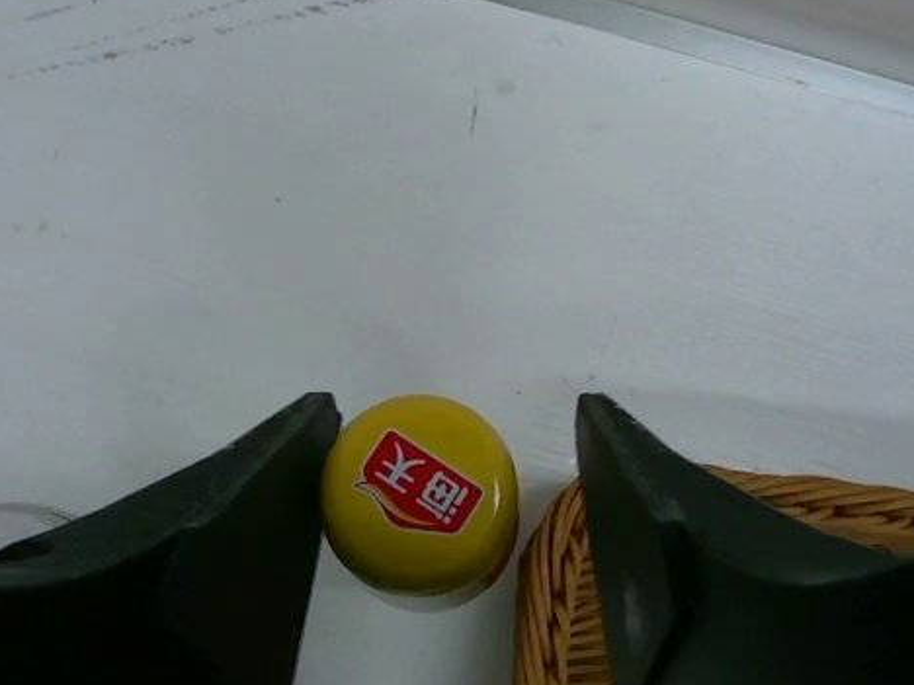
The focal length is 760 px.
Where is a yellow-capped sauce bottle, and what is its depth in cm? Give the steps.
Location: (420, 483)
Endpoints: (419, 395), (419, 600)
Apparent span = 600 - 395 = 205 px
Real span ≈ 3.3 cm
Depth = focal length × real span / apparent span = 760 × 3.3 / 205 = 12.2 cm
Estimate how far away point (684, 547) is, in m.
0.075
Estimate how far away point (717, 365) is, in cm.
33.0
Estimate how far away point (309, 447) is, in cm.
12.8
